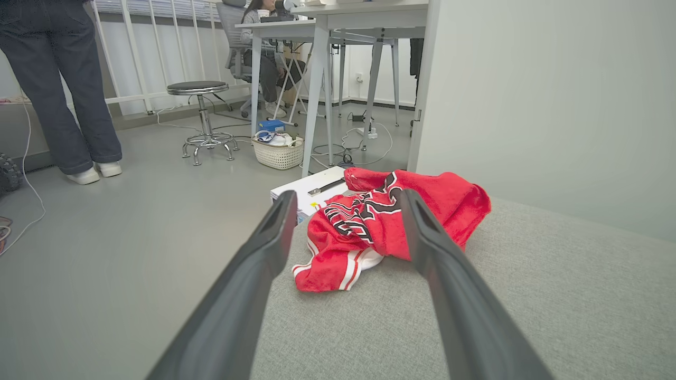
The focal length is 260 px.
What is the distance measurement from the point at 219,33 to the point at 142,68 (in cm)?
87.3

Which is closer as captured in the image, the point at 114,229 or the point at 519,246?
the point at 519,246

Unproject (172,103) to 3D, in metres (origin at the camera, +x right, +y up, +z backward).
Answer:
(-1.695, 0.801, -2.619)

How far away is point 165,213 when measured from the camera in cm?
113.0

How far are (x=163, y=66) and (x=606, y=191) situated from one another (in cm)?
315.2

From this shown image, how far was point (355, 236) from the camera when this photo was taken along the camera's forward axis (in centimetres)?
32.4

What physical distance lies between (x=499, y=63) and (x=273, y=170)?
1227 millimetres

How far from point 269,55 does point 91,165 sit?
5.978 feet

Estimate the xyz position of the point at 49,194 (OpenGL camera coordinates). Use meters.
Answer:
(-1.539, -0.074, -1.304)

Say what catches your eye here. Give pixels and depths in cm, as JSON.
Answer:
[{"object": "white basket", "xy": [277, 150], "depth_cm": 145.4}, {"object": "stool", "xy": [203, 116], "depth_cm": 155.5}, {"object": "garment", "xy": [381, 227], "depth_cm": 30.2}]

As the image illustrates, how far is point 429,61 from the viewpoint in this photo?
68.6 centimetres

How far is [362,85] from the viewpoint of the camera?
11.120ft

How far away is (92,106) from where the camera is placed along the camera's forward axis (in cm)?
121.7

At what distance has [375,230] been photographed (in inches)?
11.77

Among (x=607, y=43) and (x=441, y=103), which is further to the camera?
(x=441, y=103)

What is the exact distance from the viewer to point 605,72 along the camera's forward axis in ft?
1.622

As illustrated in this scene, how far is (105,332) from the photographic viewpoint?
0.638 metres

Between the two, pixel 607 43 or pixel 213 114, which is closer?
pixel 607 43
